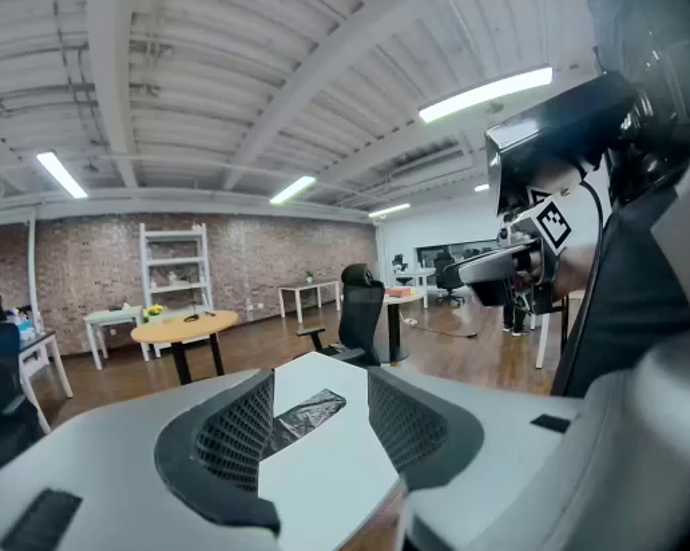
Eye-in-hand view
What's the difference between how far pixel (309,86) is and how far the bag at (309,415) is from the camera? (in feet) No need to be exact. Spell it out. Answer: Three feet
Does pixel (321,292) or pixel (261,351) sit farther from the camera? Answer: Pixel (321,292)
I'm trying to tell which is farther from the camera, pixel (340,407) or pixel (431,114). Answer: Pixel (431,114)
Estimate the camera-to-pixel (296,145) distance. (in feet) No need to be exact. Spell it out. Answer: Nine feet
